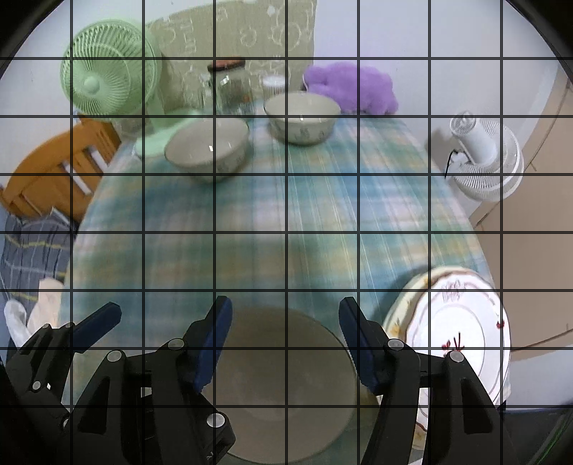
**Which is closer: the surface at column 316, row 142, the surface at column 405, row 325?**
surface at column 405, row 325

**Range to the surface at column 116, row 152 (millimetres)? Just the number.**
395

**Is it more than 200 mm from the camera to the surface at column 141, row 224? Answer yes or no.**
Yes.

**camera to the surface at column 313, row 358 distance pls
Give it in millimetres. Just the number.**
136

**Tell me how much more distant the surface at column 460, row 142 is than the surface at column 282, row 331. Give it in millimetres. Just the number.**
263

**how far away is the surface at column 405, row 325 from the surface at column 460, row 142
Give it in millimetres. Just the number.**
567

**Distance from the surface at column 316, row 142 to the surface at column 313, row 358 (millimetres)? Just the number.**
352

